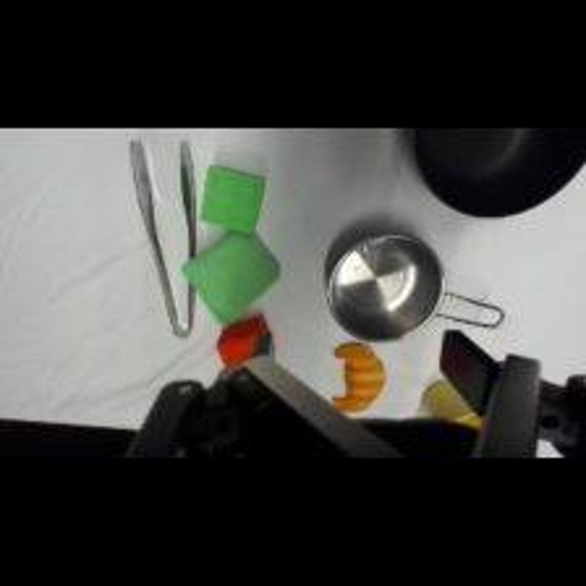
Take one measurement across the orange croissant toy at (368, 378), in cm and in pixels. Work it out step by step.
Physical span ≈ 5.3 cm
Edge pixels: (345, 377), (384, 379)
Span in the image = √((384 - 345)² + (379 - 377)²) = 39 px
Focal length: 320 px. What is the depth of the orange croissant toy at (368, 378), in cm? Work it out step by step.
Distance from the camera = focal length · physical span / span in the image = 320 · 5.3 / 39 = 43.5 cm
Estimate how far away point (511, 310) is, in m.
0.42
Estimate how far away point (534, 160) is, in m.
0.34
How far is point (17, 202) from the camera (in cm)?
36.6
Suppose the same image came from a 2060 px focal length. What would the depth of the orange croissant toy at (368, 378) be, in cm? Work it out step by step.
Distance from the camera = focal length · physical span / span in the image = 2060 · 5.3 / 39 = 279.9 cm
